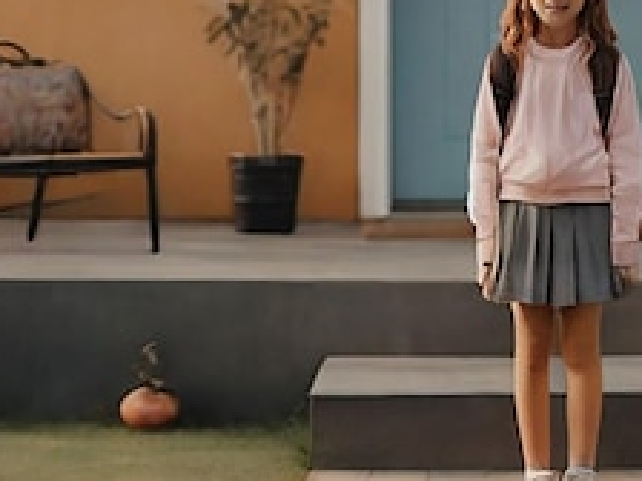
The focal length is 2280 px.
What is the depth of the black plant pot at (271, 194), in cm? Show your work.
Endpoints: (267, 154), (267, 235)
Actual span ~ 29.3 cm
Apparent span = 235 - 154 = 81 px
Depth = focal length * actual span / apparent span = 2280 * 29.3 / 81 = 824.7 cm
